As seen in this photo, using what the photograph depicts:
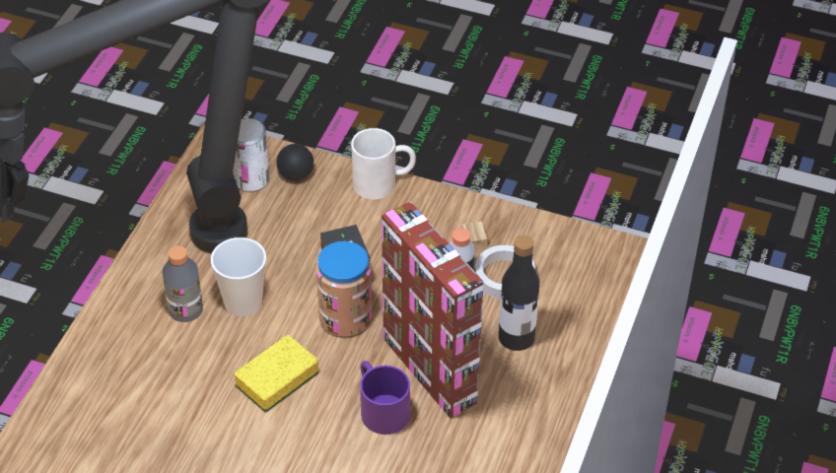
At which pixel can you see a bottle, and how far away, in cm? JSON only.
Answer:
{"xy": [182, 286], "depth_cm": 272.5}

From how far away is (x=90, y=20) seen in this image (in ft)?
8.265

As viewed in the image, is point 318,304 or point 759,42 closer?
point 318,304

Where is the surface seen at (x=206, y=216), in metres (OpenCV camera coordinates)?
(-0.352, -0.034, 2.824)

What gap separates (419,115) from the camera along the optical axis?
425.8 centimetres

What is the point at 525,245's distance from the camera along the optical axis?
2.600m

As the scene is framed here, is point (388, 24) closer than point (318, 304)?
No

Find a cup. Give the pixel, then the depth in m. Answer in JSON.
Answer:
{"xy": [240, 274], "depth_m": 2.818}

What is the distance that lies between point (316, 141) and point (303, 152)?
1.227 meters

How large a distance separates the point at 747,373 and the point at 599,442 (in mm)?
1598

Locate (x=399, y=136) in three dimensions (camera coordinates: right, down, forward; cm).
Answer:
(-4.5, -24.8, 420.8)

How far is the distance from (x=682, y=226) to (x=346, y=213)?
68.1cm

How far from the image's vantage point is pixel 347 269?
2.677 m

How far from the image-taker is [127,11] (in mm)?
2513

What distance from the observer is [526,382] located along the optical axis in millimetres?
2713

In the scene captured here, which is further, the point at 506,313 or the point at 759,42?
the point at 759,42

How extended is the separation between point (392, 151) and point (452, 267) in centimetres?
49.3

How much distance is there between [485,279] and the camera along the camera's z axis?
2.828 metres

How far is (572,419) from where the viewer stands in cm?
266.5
